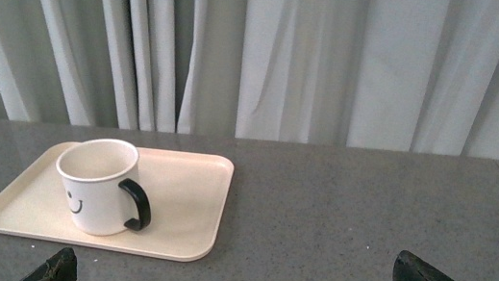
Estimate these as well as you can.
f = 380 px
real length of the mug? 121 mm
